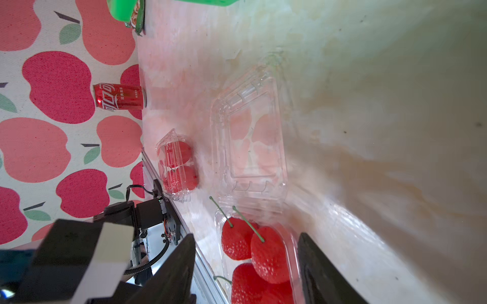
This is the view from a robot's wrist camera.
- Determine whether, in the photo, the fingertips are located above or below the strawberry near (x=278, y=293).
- above
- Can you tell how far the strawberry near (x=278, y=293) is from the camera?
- 126 mm
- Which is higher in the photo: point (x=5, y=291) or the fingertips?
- the fingertips
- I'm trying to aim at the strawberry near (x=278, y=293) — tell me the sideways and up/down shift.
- right by 25 mm; down by 58 mm
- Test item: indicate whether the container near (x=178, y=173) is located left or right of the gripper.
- left
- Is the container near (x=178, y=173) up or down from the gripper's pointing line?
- down
